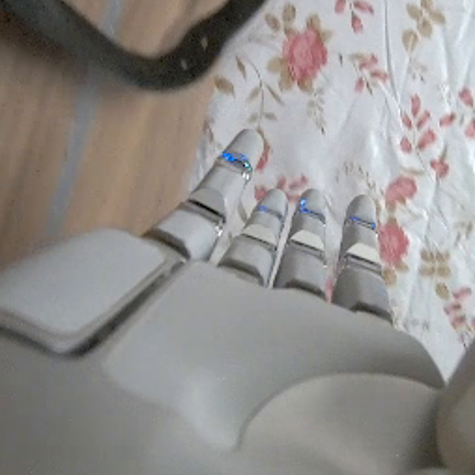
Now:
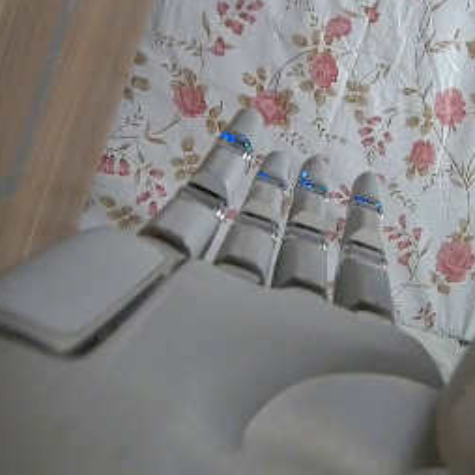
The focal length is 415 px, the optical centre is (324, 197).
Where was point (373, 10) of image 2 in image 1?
[440, 162]
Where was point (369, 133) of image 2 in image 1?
[458, 310]
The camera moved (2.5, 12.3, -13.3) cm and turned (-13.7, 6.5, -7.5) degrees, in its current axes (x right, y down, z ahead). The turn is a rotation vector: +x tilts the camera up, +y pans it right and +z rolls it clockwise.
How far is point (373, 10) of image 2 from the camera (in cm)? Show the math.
Match in image 1: (440, 162)
Lens distortion: small, but non-square pixels can throw off triangulation
Depth by eye ~ 66.3 cm
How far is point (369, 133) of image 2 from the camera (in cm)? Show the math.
Match in image 1: (458, 310)
Lens distortion: small, but non-square pixels can throw off triangulation
Depth by eye ~ 72.0 cm
